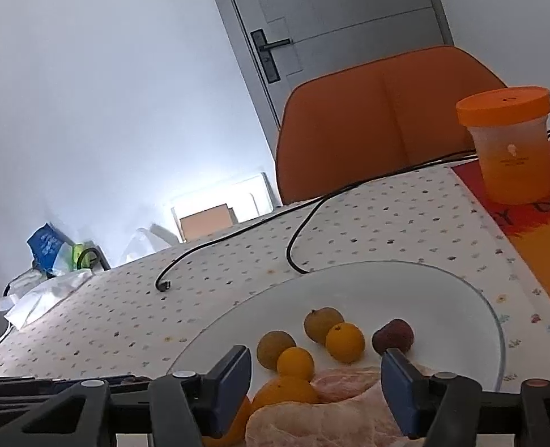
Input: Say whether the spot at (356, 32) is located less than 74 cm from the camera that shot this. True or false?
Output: false
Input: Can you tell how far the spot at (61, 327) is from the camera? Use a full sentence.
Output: From the viewpoint of this photo, the spot at (61, 327) is 53 cm away.
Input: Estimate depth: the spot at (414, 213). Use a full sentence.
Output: The spot at (414, 213) has a depth from the camera of 45 cm.
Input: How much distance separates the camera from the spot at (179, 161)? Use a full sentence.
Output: The camera is separated from the spot at (179, 161) by 189 cm.
